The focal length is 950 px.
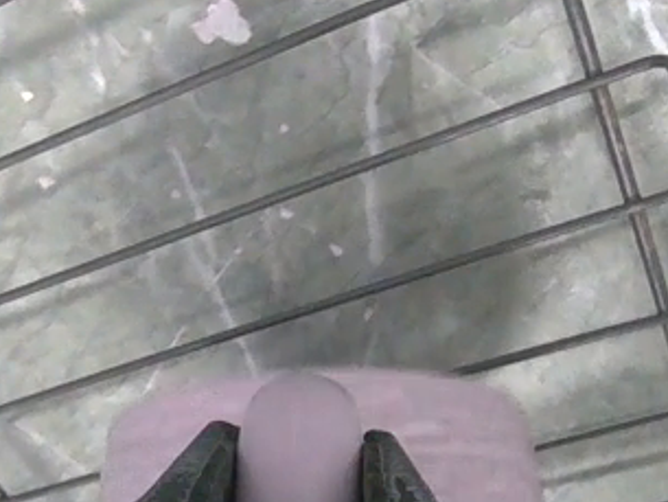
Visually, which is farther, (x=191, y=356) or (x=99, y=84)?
(x=191, y=356)

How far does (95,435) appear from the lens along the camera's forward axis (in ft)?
0.934

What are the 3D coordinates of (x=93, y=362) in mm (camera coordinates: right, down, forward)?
(-69, 32, 270)

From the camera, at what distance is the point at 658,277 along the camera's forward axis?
235 mm

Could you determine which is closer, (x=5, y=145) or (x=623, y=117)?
(x=623, y=117)

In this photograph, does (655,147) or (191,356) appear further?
(191,356)

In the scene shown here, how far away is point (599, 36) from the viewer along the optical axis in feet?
0.678

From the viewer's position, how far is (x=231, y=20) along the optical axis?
8.44 inches

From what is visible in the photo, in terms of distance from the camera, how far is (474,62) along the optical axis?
213 mm

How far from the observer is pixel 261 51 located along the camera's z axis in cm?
20.9

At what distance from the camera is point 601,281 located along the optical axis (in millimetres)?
238

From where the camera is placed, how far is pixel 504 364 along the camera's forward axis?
25.4 cm

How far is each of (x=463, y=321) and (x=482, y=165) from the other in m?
0.045

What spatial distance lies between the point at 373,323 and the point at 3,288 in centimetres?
10.2

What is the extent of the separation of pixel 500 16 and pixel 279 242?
0.078m

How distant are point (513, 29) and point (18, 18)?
11.1 centimetres

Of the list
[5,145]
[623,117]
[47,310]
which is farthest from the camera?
[47,310]

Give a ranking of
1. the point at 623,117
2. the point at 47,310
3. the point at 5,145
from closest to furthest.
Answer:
the point at 623,117 < the point at 5,145 < the point at 47,310

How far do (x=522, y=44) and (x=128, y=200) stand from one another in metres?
0.103

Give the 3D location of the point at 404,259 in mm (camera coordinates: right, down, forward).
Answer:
(18, 3, 241)

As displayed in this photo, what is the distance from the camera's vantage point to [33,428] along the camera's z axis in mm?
286

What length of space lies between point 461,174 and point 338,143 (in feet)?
0.098

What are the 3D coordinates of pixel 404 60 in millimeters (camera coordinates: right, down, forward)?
(16, -42, 214)
